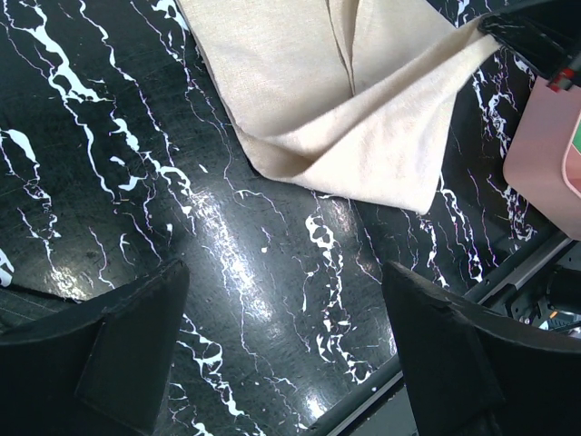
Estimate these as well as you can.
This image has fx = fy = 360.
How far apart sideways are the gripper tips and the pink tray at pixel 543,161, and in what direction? About 30.6 centimeters to the right.
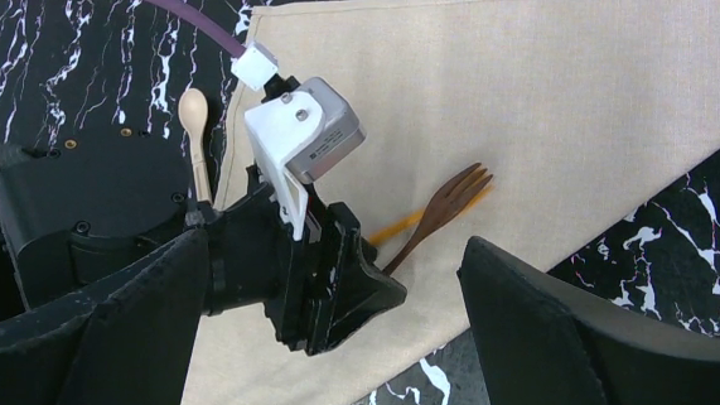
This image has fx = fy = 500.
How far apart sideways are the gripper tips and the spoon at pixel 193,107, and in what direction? About 13.4 centimeters to the left.
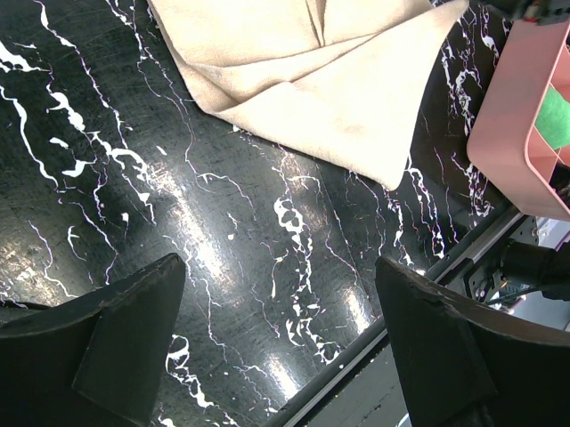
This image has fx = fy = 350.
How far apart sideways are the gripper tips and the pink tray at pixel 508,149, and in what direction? About 27.2 centimeters to the right.
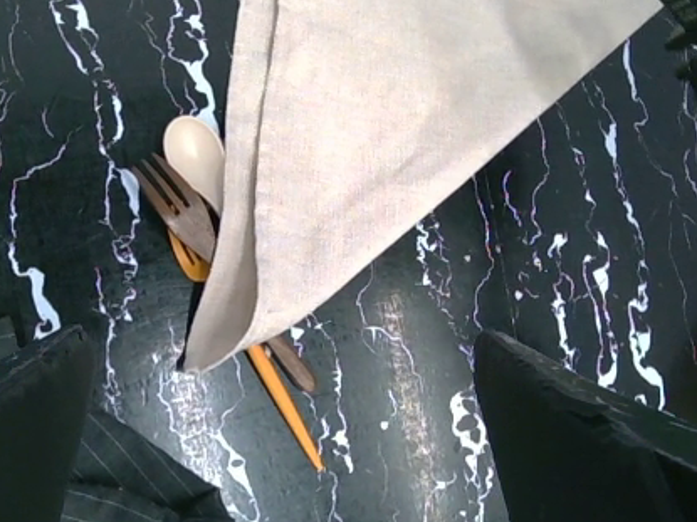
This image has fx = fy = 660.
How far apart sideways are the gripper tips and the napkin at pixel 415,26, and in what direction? About 8.1 centimeters to the right.
